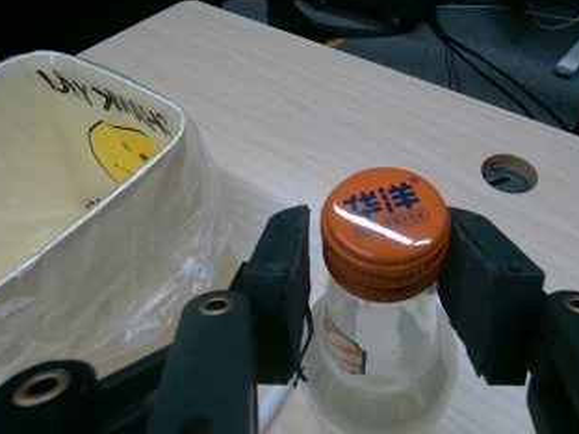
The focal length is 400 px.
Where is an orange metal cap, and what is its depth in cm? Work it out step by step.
Location: (385, 214)
Edges: (321, 234), (448, 234)
Apparent span = 448 - 321 = 127 px
True span ≈ 2.7 cm
Distance = focal length × true span / apparent span = 400 × 2.7 / 127 = 8.5 cm
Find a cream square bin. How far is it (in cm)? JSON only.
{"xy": [90, 225], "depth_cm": 17.1}
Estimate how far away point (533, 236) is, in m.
0.321
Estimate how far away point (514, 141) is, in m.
0.389
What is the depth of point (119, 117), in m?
0.263
